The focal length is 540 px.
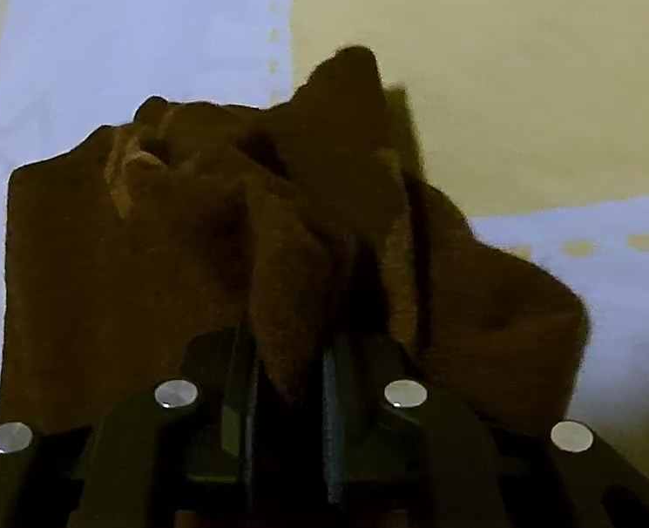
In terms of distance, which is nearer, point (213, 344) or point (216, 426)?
point (216, 426)

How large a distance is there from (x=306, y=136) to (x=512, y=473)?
0.093m

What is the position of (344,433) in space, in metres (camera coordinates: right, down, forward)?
(0.003, 0.028, 0.085)

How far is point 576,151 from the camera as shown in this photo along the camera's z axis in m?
0.103

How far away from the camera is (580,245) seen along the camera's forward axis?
4.01 inches

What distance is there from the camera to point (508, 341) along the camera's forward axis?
0.348 ft

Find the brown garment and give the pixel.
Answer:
[258,193]

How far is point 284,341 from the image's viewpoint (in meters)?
0.104

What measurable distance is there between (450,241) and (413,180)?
0.77 inches

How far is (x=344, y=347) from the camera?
10.0cm

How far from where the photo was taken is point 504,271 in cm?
10.8

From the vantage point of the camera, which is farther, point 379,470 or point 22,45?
point 22,45

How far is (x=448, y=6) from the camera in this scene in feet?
0.410

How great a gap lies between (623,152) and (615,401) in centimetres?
5.0

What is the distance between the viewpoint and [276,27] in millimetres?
172

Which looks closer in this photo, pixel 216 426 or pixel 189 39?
pixel 216 426

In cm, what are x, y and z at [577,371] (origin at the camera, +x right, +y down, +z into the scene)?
(5.2, 2.4, 10.0)
